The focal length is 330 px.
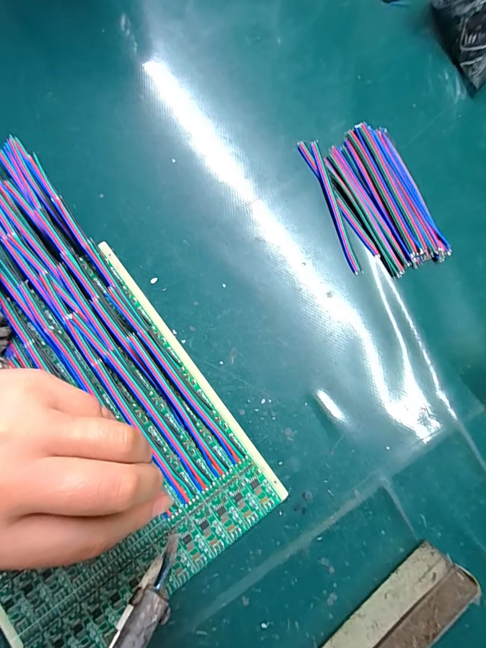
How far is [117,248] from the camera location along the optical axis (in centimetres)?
22.2

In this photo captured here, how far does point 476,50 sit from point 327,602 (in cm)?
37.2

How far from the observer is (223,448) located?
19.6cm

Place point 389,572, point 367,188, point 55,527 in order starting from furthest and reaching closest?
point 367,188, point 389,572, point 55,527

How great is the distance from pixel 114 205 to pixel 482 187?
25.5cm

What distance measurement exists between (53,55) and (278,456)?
1.098 ft

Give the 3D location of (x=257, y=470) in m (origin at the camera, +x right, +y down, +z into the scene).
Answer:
(0.008, 0.086, 0.194)

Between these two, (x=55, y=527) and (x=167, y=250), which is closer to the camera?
(x=55, y=527)

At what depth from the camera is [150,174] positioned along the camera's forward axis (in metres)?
0.23

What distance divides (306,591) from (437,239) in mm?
227

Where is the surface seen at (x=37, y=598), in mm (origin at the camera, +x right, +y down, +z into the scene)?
(-113, 151, 182)

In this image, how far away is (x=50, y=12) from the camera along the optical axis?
264 mm

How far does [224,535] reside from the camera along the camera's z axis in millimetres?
187

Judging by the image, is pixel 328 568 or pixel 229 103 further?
pixel 229 103

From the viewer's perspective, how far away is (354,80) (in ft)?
0.80

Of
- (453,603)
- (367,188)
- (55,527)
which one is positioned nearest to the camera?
(55,527)

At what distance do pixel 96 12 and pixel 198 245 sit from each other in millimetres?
211

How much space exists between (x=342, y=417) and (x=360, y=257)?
10.5 centimetres

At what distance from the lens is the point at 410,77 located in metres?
0.24

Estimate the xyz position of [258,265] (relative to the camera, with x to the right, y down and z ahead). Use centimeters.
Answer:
(1.1, -3.9, 22.0)

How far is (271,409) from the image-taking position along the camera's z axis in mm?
204

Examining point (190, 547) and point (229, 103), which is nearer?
point (190, 547)

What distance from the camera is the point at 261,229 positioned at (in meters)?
0.22
